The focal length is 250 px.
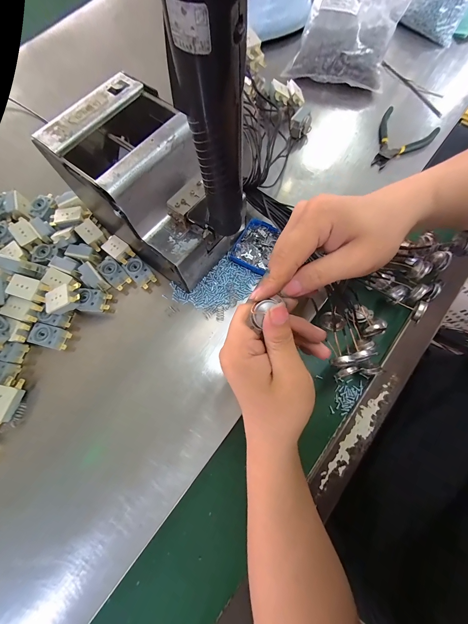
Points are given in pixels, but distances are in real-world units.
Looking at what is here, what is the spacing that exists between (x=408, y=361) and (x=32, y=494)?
49.0cm

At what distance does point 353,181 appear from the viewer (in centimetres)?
40.0

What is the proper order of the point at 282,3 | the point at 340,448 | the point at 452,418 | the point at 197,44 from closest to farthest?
the point at 197,44 → the point at 452,418 → the point at 340,448 → the point at 282,3

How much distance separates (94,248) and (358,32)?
22.11 inches

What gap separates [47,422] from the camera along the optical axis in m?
0.306

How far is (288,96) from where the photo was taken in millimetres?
424

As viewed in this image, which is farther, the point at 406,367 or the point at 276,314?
the point at 406,367

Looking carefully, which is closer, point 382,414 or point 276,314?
point 276,314

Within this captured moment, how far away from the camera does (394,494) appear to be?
0.249 metres

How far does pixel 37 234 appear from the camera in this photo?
0.353 meters

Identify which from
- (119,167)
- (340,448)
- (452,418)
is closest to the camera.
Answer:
(119,167)

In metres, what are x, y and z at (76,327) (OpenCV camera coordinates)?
(-0.220, 0.022, 0.345)

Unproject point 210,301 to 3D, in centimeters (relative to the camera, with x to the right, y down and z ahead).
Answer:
(-3.2, -1.4, 33.4)

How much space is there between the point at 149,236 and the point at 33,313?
188mm

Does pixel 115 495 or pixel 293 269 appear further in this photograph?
pixel 115 495

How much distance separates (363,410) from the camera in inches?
12.02

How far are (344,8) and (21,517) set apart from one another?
881 mm

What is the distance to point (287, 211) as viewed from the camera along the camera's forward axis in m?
0.333

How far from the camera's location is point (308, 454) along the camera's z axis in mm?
368

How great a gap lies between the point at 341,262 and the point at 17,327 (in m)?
0.379

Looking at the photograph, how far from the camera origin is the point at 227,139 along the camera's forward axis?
0.170 meters

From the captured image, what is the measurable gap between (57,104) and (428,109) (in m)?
0.693

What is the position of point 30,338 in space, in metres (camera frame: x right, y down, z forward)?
(-0.255, 0.033, 0.310)
